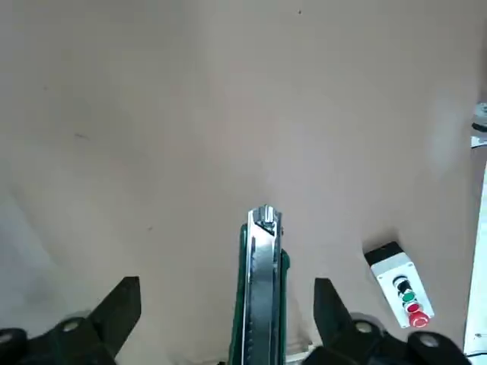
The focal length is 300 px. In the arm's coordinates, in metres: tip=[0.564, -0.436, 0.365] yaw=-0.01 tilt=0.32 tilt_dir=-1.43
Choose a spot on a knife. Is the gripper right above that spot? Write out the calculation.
Knife: pixel (262, 273)
Where the gripper would land: (231, 124)
Error right in the picture: about 0.021 m
Error up in the picture: about -0.017 m
Picture right, in the arm's axes = (cos(yaw), sin(yaw)) = (cos(-0.01), sin(-0.01)) = (1.000, -0.010)
Picture up, in the arm's axes = (-sin(yaw), cos(yaw)) = (0.010, 1.000)
Move = error right * picture right + error up * picture up = 0.021 * (1.000, -0.010) + (-0.017) * (0.010, 1.000) = (0.021, -0.017) m
New position = tip + move = (0.564, -0.436) + (0.021, -0.017) = (0.585, -0.453) m
Length of the move = sqrt(0.021^2 + (-0.017)^2) = 0.027 m
Lined up (within 0.02 m)? 0.027 >= 0.02, so no
